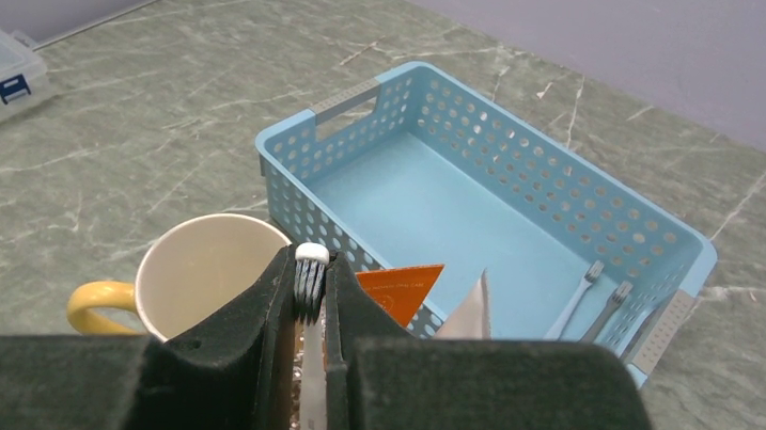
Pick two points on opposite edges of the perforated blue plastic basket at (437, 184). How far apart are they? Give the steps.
Real span ≈ 30.0 cm
Opposite edges: (292, 116), (664, 349)
Apparent span = √((664 − 292)² + (349 − 116)²) = 439 px
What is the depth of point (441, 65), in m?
0.611
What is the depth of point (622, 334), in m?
0.328
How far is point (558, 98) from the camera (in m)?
0.588
